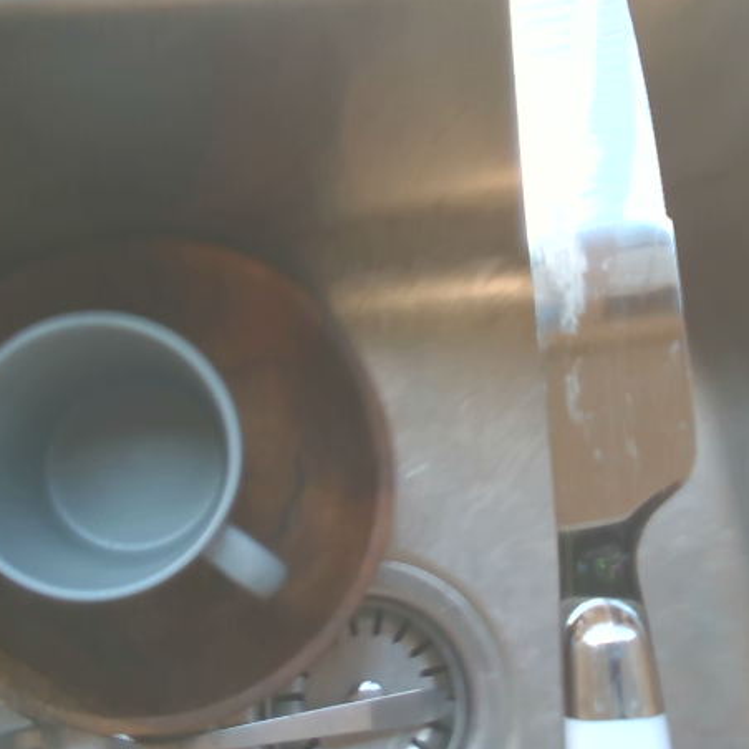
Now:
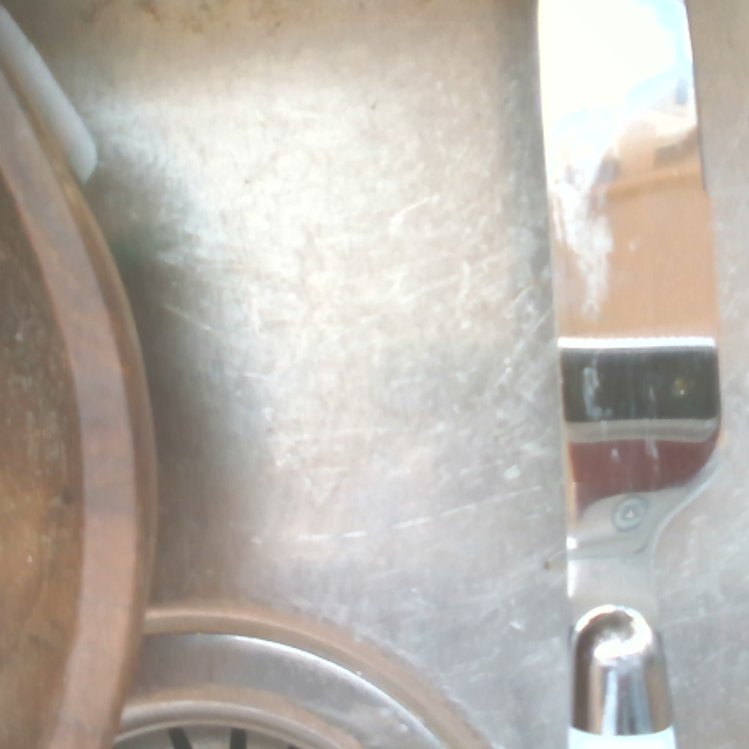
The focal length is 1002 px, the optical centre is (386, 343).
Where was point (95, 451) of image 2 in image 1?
[382, 471]
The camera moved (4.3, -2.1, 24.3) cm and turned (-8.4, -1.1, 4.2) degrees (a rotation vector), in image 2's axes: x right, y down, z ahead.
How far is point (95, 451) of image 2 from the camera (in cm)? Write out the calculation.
Match in image 1: (382, 471)
Lens distortion: small
Corrected for the turn = (382, 471) rotated by (8.4, 1.1, -4.2) degrees = (405, 323)
Disparity in x = 405 - 95 = 310 px
Pixels from centre = 405 - 386 = 19 px
Depth = (focal length · move right - pixels from centre · move ahead) / disparity = (1002 · 4.3 - 19 · 24.3) / 310 = (4308.6 - 461.7) / 310 = 3846.9 / 310 = 12.4 cm
